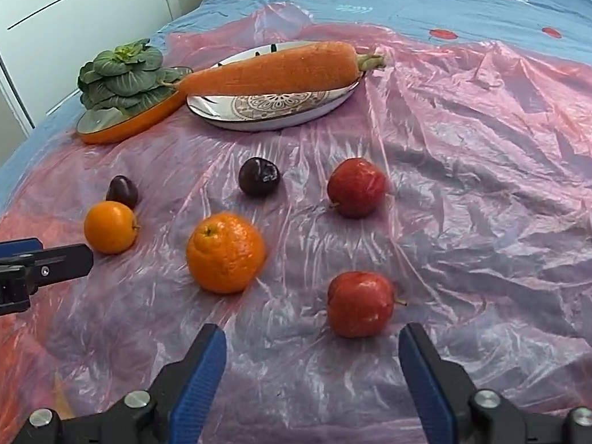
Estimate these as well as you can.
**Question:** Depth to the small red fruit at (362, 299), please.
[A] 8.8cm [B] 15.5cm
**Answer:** B

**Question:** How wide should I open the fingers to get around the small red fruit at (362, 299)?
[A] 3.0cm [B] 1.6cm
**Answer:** A

